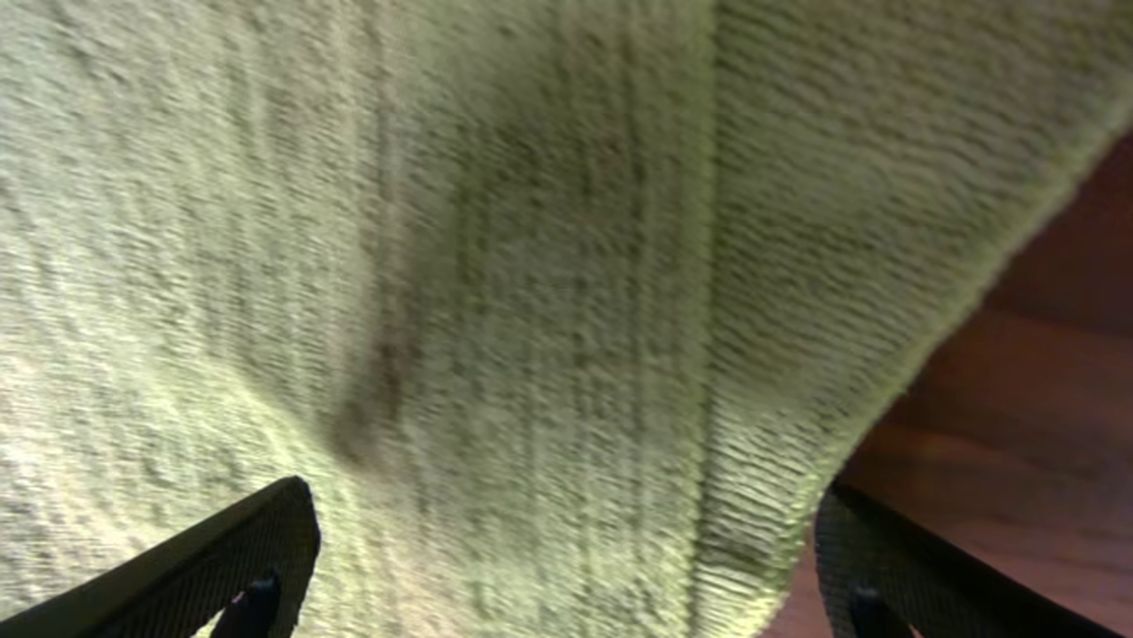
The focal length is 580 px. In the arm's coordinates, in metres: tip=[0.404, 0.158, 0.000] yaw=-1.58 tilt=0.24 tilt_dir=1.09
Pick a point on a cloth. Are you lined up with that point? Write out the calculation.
Cloth: pixel (521, 264)
Spot straight below the gripper: (567, 506)
Error right in the image ≈ -0.008 m
Error up in the image ≈ 0.042 m
Image right, in the arm's axes = (cos(yaw), sin(yaw)) = (cos(-1.58), sin(-1.58)) = (-0.009, -1.000)
Image up, in the arm's axes = (-sin(yaw), cos(yaw)) = (1.000, -0.009)
Move = error right × image right + error up × image up = -0.008 × (-0.009, -1.000) + 0.042 × (1.000, -0.009) = (0.042, 0.008) m
New position = tip + move = (0.404, 0.158) + (0.042, 0.008) = (0.446, 0.166) m
Distance to move = √(0.042² + 0.008²) = 0.043 m
Lined up (within 0.02 m)? 0.043 ≥ 0.02, so no
